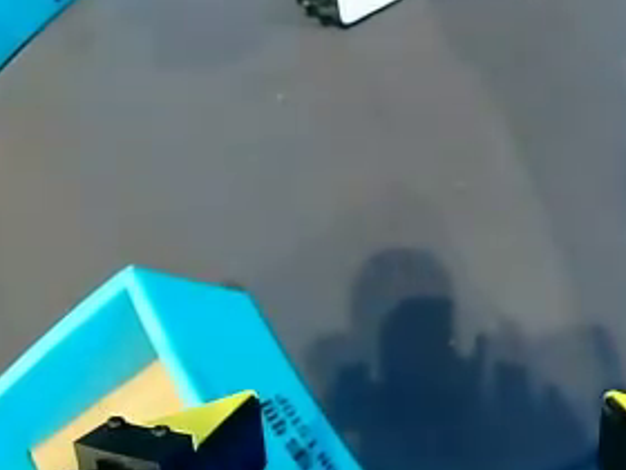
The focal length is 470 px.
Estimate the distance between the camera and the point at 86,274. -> 15.0 in.
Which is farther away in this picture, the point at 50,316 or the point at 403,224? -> The point at 50,316.
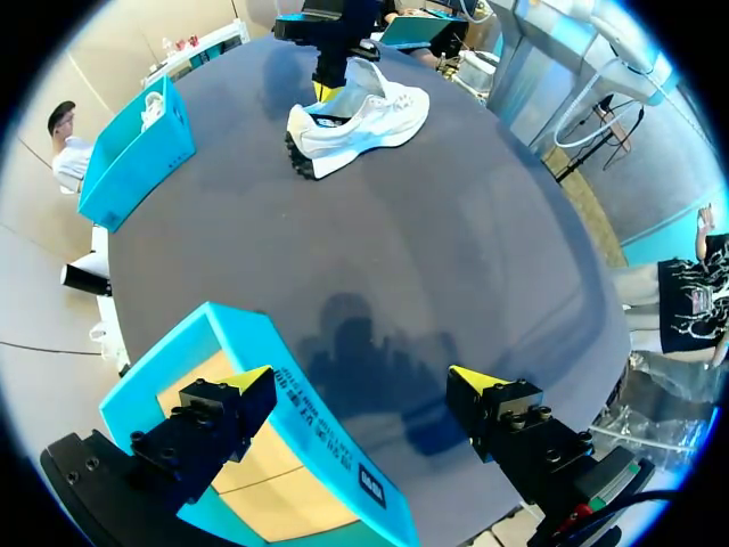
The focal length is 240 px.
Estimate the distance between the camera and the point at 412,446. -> 11.0 in.
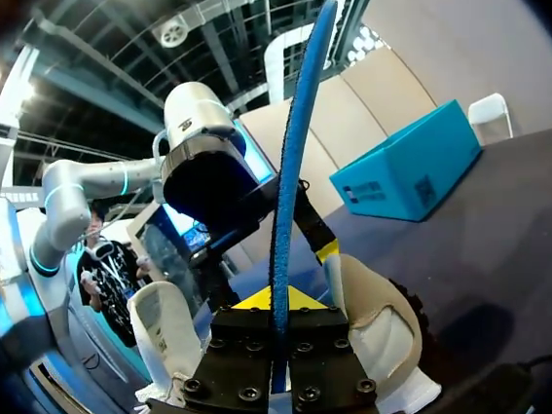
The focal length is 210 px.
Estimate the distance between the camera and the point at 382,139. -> 84.6 in.
